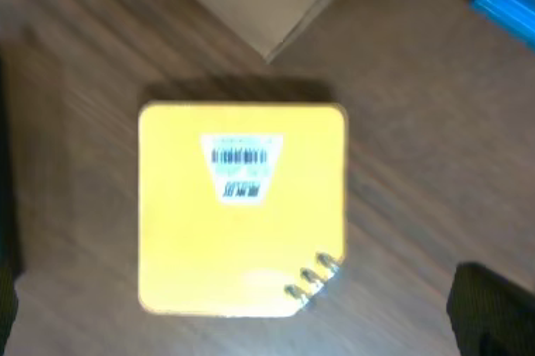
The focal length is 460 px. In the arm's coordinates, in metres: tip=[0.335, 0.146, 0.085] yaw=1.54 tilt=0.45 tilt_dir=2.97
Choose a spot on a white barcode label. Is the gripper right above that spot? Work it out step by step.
White barcode label: at (240, 155)
Where the gripper would land: (221, 209)
Error right in the picture ≈ 0.007 m
Error up in the picture ≈ 0.020 m
Picture right, in the arm's axes = (cos(yaw), sin(yaw)) = (cos(1.54), sin(1.54)) = (0.031, 1.000)
Picture up, in the arm's axes = (-sin(yaw), cos(yaw)) = (-1.000, 0.031)
Move = error right * picture right + error up * picture up = 0.007 * (0.031, 1.000) + 0.020 * (-1.000, 0.031) = (-0.020, 0.008) m
New position = tip + move = (0.335, 0.146) + (-0.020, 0.008) = (0.315, 0.154) m
Length of the move = sqrt((-0.020)^2 + 0.008^2) = 0.022 m
Lined up (within 0.02 m)? 0.022 >= 0.02, so no
